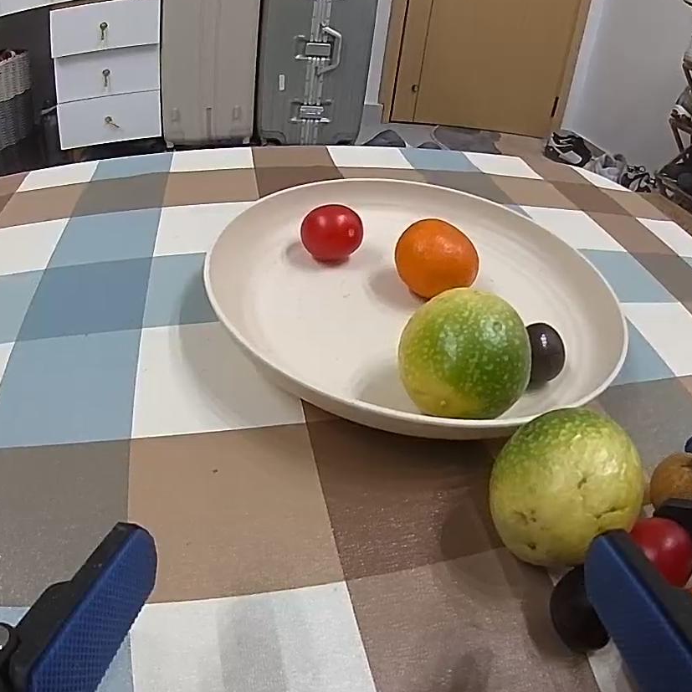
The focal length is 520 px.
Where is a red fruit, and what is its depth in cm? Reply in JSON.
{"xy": [664, 540], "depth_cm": 13.3}
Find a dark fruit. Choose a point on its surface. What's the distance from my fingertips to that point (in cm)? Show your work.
Where the fingertips would meet: pixel (368, 513), depth ≈ 13.1 cm
Dark fruit: pixel (548, 348), depth ≈ 20.3 cm
Forward = object depth - fingertip depth = 20.3 - 13.1 = 7.2 cm
Right of the fingertips ≈ 7.4 cm
Down from the fingertips ≈ -4.7 cm
Distance = sqrt(forward^2 + right^2 + down^2) = sqrt(7.2^2 + 7.4^2 + (-4.7)^2) = 11.3 cm
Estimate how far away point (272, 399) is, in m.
0.197
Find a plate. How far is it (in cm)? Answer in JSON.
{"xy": [320, 329], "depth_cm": 22.7}
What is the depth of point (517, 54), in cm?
192.8
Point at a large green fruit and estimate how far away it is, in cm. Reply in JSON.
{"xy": [566, 480], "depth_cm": 13.0}
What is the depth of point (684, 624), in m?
0.068
